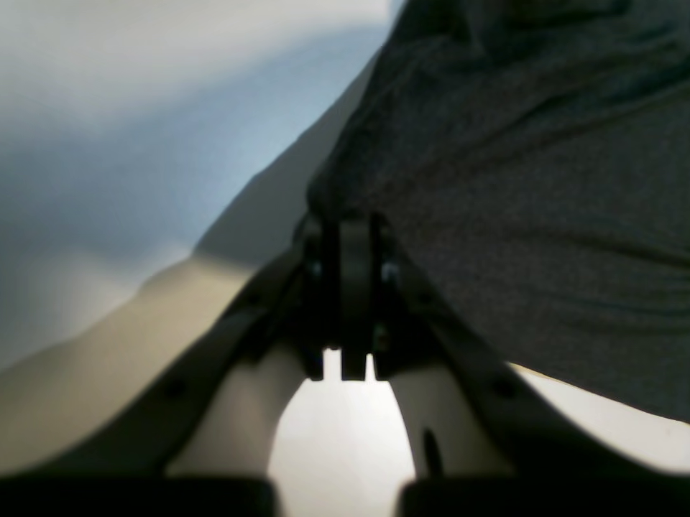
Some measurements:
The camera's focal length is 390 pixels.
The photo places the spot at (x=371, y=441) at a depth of 0.163 metres.
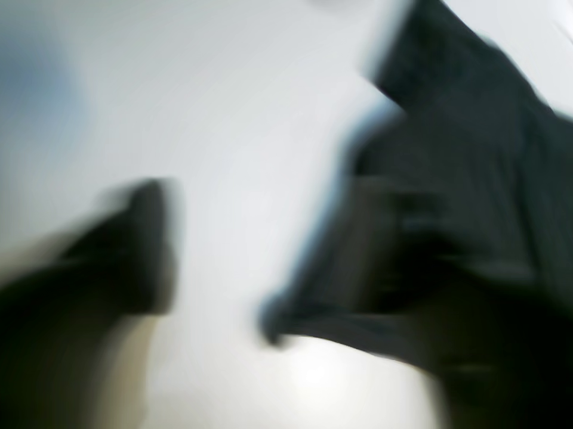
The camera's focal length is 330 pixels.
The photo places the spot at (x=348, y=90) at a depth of 0.253 metres.
